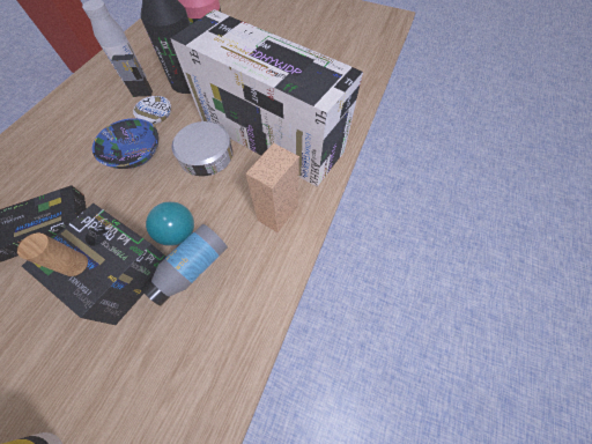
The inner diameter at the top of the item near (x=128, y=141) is 9cm.
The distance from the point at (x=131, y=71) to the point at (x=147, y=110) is 6cm.
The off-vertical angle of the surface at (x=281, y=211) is 0 deg.
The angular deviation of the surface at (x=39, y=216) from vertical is 90 deg.
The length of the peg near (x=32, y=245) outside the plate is 5cm.
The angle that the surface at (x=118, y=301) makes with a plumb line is 0 deg.
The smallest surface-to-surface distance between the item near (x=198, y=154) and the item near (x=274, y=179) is 9cm.
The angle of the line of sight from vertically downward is 27 deg.
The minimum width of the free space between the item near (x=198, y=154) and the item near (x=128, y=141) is 2cm.
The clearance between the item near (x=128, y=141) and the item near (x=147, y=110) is 2cm.
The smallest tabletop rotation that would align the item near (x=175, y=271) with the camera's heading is 39 deg.
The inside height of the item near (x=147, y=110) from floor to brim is 1cm.
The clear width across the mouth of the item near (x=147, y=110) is 6cm.
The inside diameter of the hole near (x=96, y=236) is 2cm.
